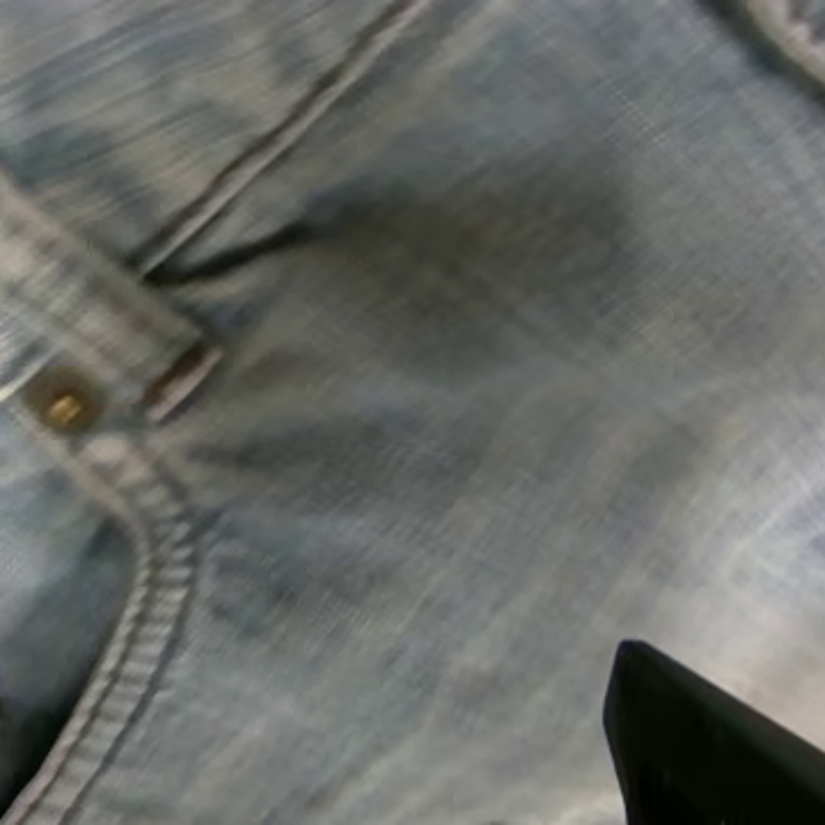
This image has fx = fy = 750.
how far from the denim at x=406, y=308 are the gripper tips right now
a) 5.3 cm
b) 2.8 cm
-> a) 5.3 cm
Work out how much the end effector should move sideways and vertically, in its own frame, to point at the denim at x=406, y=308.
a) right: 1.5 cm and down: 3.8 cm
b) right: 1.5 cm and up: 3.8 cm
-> b) right: 1.5 cm and up: 3.8 cm
